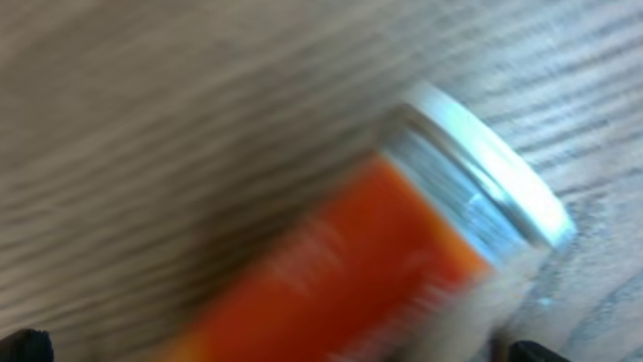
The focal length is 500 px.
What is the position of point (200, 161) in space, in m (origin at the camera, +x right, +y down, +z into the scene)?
(-0.030, -0.005, 0.120)

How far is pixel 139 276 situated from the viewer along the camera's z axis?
0.405 feet

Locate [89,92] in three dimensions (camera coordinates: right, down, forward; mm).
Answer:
(-62, -24, 126)

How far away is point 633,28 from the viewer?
0.10 metres

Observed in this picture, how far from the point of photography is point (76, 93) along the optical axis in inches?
4.97

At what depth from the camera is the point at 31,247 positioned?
0.423 ft

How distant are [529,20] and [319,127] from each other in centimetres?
4.9

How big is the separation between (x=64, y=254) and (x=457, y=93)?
0.11 meters

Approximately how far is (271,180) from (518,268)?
5.7 cm

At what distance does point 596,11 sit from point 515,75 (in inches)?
0.77

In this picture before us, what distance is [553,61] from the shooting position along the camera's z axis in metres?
0.11

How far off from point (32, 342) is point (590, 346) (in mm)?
109

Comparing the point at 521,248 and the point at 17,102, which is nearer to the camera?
the point at 521,248

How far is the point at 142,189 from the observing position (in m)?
0.12

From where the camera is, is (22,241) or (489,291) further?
(22,241)

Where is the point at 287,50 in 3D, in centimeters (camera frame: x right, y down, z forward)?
(-0.8, -3.1, 11.7)

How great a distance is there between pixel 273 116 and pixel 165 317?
0.06 meters

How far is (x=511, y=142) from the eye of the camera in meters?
0.11

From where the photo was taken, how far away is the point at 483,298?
10.9 centimetres

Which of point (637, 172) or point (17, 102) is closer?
point (637, 172)

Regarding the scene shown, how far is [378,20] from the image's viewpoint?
0.11 m
